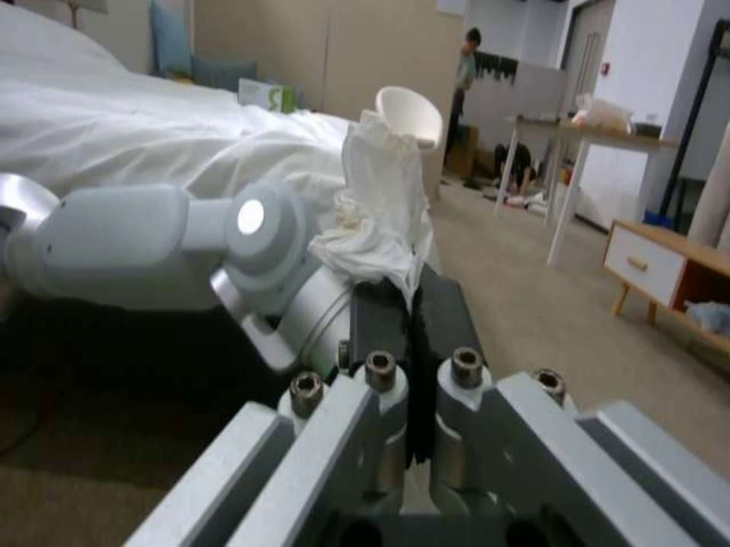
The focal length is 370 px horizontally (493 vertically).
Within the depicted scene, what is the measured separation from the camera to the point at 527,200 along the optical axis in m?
4.46

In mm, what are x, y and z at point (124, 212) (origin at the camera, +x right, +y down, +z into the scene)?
(-224, -42, 344)

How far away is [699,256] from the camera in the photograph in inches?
64.30

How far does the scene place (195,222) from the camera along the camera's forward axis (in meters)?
0.33

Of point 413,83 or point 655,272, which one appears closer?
point 655,272

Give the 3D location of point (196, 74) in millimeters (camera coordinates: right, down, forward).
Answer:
(-1667, -1473, 3663)

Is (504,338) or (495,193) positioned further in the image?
(495,193)

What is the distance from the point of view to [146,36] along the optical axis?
3.35 m

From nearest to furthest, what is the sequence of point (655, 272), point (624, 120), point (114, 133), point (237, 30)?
point (114, 133)
point (655, 272)
point (624, 120)
point (237, 30)

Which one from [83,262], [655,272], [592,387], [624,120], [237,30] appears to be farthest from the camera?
[237,30]

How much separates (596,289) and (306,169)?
7.765 ft

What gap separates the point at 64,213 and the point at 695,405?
1927 millimetres

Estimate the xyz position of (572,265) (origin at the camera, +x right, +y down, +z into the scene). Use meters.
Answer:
(1.556, -0.041, 2.764)

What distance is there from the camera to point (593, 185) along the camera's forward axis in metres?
4.21

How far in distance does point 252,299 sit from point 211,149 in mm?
401

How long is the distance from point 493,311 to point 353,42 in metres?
2.91

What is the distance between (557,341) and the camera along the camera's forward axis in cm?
166.9

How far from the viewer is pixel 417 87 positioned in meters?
3.83

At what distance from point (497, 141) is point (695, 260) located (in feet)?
14.11

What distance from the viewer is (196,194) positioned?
0.61 metres

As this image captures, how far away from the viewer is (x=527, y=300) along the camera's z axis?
2035 millimetres

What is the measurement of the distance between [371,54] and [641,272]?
2.93 metres

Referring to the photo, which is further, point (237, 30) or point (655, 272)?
point (237, 30)
